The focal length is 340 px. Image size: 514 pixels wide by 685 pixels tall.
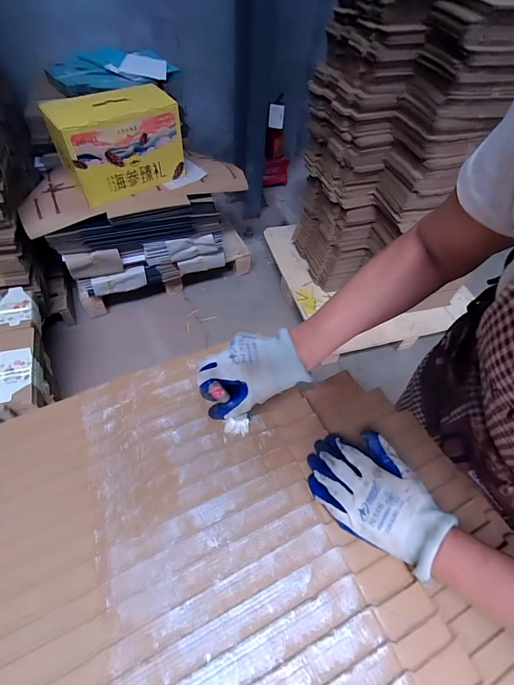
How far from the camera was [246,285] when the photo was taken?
66.67 inches

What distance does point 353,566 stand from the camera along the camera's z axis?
15.35 inches

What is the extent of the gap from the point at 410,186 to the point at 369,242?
1.074ft

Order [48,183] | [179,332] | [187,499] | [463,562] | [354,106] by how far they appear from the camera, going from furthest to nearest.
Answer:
[179,332] > [48,183] > [354,106] > [187,499] > [463,562]

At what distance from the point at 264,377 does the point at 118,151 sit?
3.418 feet

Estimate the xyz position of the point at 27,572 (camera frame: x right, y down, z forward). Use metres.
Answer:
(-0.250, 0.249, 0.386)

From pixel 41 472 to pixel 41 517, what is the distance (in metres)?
0.055

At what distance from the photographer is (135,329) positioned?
1497 mm

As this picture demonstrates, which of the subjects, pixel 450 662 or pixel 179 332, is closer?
pixel 450 662

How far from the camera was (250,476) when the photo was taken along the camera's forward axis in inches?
17.56

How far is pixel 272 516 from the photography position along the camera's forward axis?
1.369 feet

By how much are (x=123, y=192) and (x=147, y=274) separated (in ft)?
1.140

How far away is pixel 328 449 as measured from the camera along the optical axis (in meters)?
0.446

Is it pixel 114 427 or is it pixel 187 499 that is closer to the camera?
pixel 187 499

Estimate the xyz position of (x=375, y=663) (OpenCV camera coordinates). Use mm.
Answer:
(115, 308, 345)

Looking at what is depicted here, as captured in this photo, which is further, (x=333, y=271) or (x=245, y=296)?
(x=245, y=296)

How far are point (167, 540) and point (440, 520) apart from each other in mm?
302

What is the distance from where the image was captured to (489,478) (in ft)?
1.325

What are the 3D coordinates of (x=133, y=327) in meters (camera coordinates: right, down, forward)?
(-0.548, -0.072, 1.497)

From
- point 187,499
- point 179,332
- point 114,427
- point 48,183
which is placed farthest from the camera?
point 179,332

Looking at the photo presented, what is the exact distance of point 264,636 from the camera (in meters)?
0.352

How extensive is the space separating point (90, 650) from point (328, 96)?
1.479 metres

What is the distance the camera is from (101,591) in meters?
0.373
